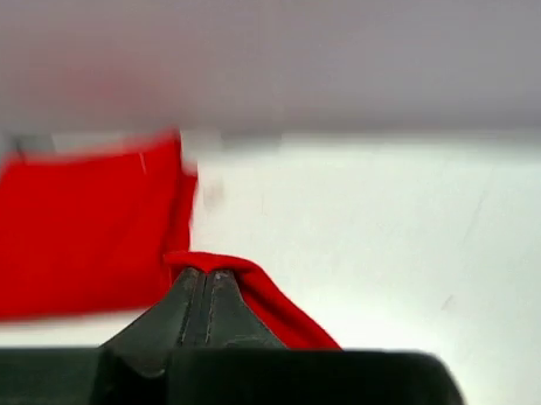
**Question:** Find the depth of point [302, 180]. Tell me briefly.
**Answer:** 52.9 centimetres.

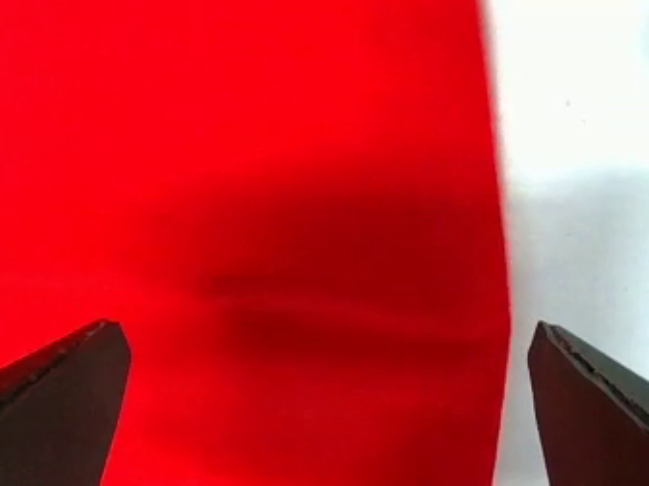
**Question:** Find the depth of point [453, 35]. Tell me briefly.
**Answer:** 16.0 centimetres.

